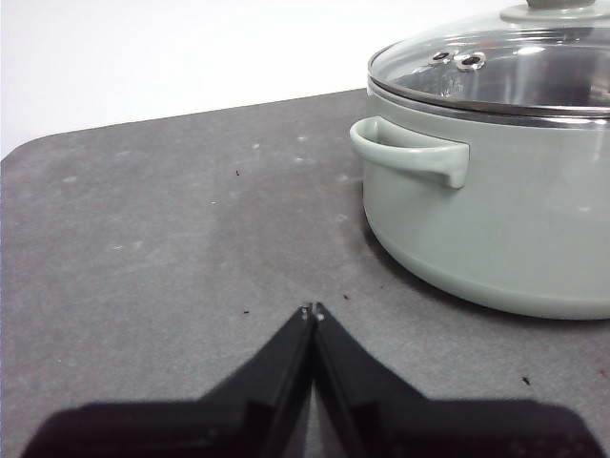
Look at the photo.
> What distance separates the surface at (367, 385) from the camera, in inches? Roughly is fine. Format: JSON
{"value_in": 3}
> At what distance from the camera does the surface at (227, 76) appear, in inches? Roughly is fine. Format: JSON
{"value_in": 29}
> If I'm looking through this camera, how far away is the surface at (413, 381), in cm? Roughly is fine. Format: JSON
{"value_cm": 25}
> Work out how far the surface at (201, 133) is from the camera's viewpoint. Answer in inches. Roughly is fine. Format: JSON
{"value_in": 25}
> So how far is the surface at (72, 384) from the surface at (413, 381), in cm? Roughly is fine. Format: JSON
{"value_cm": 21}
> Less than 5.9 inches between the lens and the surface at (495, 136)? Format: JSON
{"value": false}
